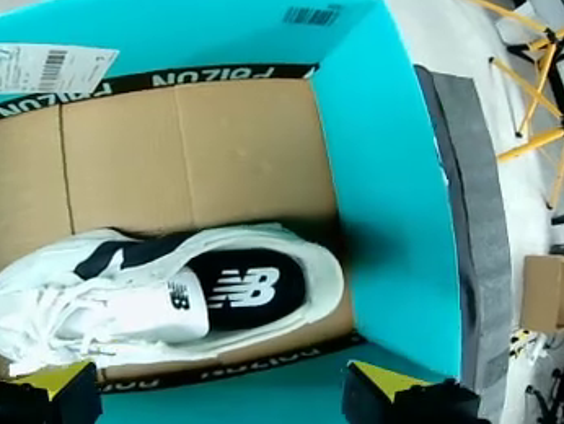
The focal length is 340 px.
Input: Please report the distance between the lens and the white tag at x=36, y=66. Use centimetres. Digits only.
Output: 19.2
Input: Looking at this photo, would you say point x=333, y=22 is nearer to the camera than point x=175, y=128? Return a boolean.
Output: true
Input: As seen in the photo, which lies farther from the camera: point x=168, y=385 or point x=194, y=22?
Output: point x=168, y=385
Input: Point x=377, y=77 nearer to the lens than point x=144, y=167? Return a boolean.
Output: true
Input: Let me check the distance from point x=188, y=388 to point x=144, y=167. Use centimetres. Digits only.
Output: 20.0
